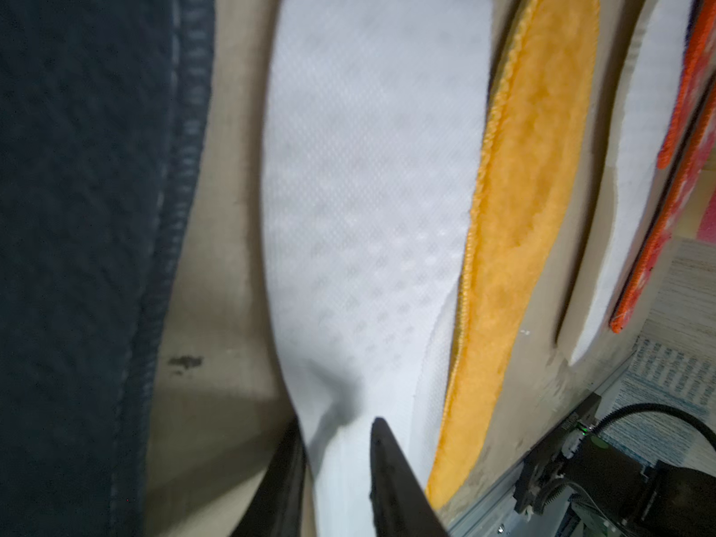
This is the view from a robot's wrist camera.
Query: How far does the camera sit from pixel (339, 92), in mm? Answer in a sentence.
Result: From the lens, pixel (339, 92) is about 65 millimetres away.
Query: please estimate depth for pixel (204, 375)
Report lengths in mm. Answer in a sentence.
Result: In camera coordinates, pixel (204, 375) has a depth of 69 millimetres.
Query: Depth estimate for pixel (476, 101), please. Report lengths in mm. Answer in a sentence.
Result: The camera's distance to pixel (476, 101) comes out to 91 millimetres.
